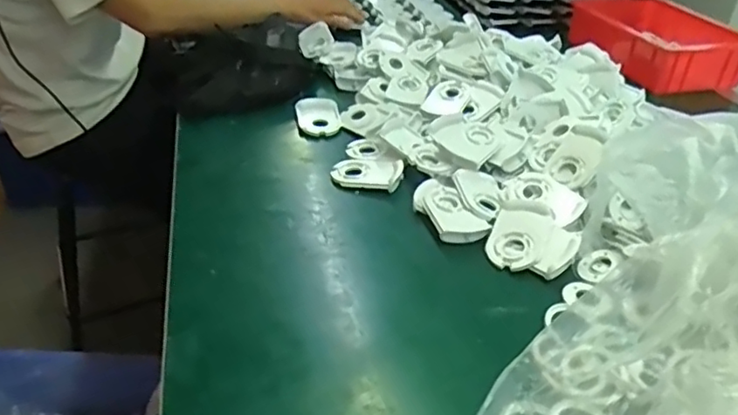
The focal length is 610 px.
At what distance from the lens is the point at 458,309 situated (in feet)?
1.846

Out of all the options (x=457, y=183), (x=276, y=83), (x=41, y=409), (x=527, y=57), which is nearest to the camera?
(x=457, y=183)

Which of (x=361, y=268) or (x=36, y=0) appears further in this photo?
(x=36, y=0)

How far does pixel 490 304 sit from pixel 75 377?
3.263 feet

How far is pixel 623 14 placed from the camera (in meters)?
1.278

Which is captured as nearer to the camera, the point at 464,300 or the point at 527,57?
the point at 464,300

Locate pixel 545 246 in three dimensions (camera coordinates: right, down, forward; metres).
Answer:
(0.178, 0.039, 0.610)

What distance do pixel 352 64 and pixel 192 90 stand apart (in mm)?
267

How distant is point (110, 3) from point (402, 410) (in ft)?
2.915

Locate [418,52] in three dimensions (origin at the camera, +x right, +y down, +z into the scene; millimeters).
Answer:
(82, -256, 995)

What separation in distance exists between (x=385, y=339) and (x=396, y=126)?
0.350m

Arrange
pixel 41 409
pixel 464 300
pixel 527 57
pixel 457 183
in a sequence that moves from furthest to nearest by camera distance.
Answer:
pixel 41 409 → pixel 527 57 → pixel 457 183 → pixel 464 300

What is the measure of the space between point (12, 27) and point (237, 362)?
3.075ft

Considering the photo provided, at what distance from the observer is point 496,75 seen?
88.3cm

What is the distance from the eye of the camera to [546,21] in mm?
1331

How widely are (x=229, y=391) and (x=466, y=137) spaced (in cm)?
43.4

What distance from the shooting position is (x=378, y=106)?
0.870 metres

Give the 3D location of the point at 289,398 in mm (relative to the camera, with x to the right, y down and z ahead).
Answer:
(-59, 143, 456)

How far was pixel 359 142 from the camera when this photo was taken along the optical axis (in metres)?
0.801

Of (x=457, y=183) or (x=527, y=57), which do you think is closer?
(x=457, y=183)

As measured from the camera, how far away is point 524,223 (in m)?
0.636

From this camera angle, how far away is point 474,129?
2.509 feet

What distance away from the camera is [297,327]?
1.692ft
